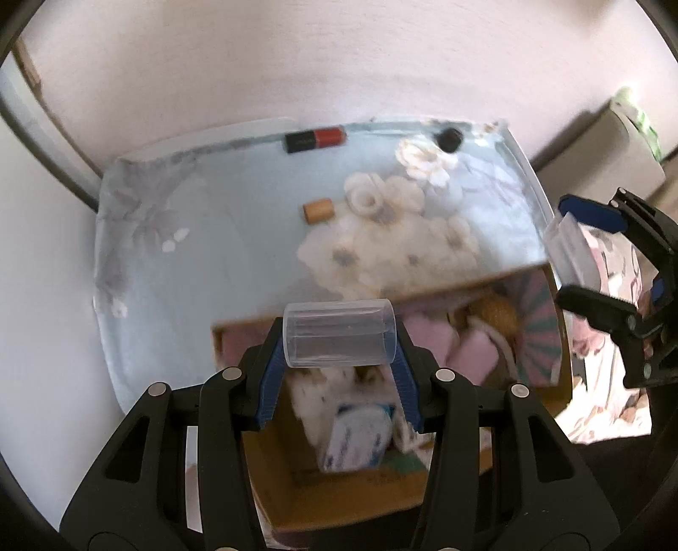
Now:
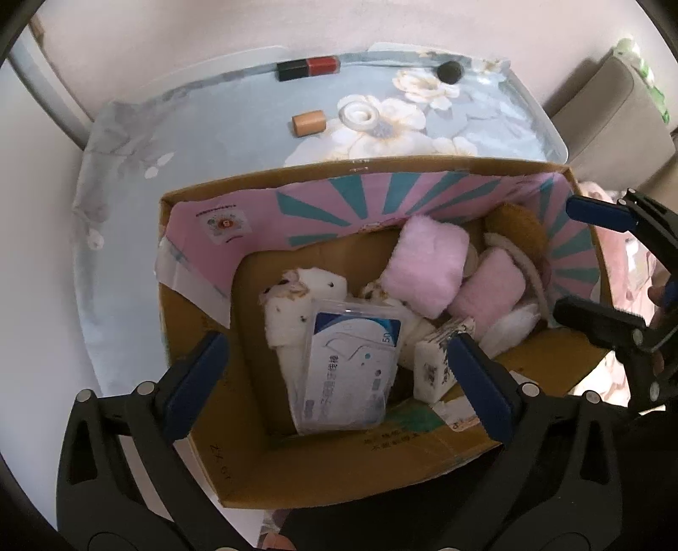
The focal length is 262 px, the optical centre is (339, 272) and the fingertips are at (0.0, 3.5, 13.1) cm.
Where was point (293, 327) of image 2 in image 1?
[315, 403]
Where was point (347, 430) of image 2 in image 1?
[355, 472]
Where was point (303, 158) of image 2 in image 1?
[313, 248]
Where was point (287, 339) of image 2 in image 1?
[310, 411]
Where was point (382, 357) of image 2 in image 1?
[381, 426]
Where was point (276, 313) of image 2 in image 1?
[302, 394]
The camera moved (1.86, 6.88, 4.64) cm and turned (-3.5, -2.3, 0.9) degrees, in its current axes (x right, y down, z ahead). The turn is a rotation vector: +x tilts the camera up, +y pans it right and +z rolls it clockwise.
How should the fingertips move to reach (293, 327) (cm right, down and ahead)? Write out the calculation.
Match in image 1: (315, 403)
Lens distortion: too large to triangulate
Depth by eye ≈ 17.4 cm
Right of the camera ≈ -3.1 cm
Down from the camera ≈ 3.8 cm
Offset = (right, down, depth) - fingertips = (-3.1, 3.8, 17.4) - (0.0, 3.5, 13.1) = (-3.1, 0.3, 4.3) cm
If I closed now, would that point be between the fingertips? no
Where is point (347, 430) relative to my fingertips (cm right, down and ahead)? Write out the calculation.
Match in image 1: (355, 472)
Lens distortion: too large to triangulate
Depth by eye ≈ 16.4 cm
Right of the camera ≈ 0.6 cm
Down from the camera ≈ 11.4 cm
Offset = (right, down, depth) - fingertips = (0.6, 11.4, 16.4) - (0.0, 3.5, 13.1) = (0.6, 7.9, 3.3) cm
If I closed now, would that point be between the fingertips? no
